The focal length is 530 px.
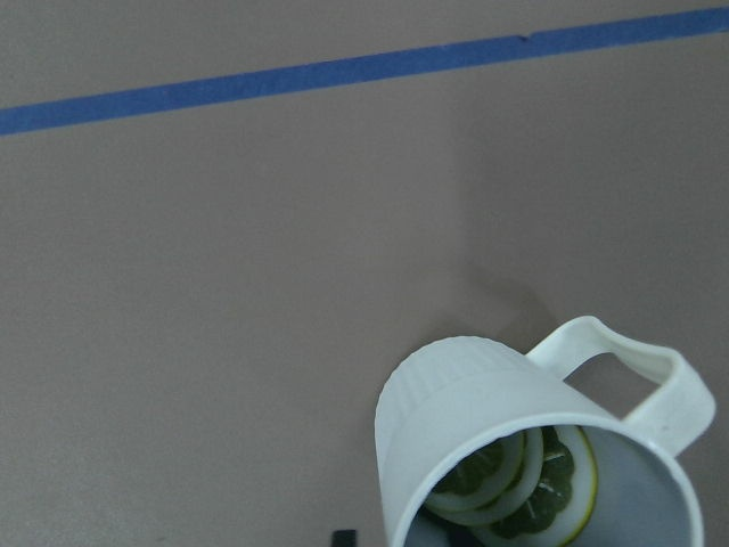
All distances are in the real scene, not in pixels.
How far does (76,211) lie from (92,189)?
0.011 metres

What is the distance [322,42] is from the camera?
20.9 centimetres

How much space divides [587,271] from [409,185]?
8.5 cm

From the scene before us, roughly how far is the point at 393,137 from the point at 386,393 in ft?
0.342

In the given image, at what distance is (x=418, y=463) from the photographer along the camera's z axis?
150 mm

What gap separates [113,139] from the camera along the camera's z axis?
209 millimetres

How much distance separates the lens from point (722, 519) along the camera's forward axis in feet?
0.806

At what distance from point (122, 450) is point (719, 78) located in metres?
0.297

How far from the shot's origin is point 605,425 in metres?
0.150

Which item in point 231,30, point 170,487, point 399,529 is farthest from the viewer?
point 170,487

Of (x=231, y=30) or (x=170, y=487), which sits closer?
(x=231, y=30)

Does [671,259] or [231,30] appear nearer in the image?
[231,30]

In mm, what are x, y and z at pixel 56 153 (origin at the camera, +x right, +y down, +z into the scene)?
(-121, -49, 208)

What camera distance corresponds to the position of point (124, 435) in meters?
0.224

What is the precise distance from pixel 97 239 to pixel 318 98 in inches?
4.15

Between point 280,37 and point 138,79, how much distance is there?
58mm

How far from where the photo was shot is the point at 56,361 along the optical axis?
0.715ft

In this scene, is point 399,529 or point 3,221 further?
point 3,221

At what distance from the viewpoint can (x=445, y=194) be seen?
0.721ft

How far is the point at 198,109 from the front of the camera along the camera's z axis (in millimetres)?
209

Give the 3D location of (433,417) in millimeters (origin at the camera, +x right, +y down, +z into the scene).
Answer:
(21, 44, 164)

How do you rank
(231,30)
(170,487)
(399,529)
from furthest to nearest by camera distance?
(170,487) > (231,30) > (399,529)

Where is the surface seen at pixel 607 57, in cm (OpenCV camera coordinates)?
(10.0, -9.0, 21.7)
